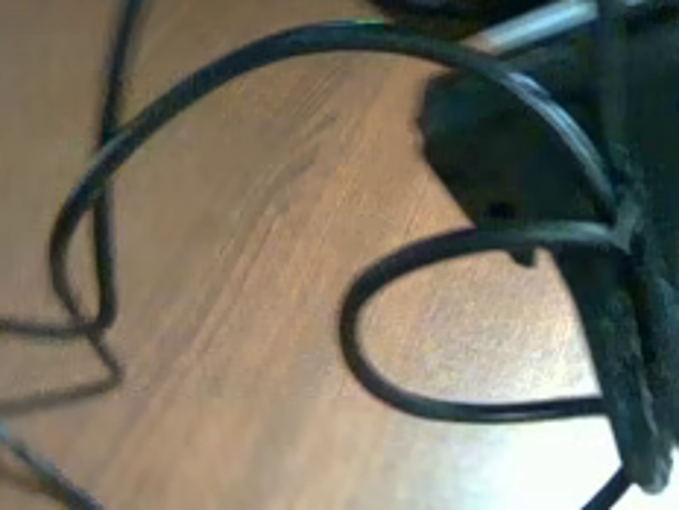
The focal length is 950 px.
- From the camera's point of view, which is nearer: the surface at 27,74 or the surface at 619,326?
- the surface at 619,326
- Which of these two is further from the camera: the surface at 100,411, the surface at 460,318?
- the surface at 460,318
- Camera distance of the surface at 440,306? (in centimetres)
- ~55.1 cm
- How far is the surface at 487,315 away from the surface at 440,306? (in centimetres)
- ~2.8 cm
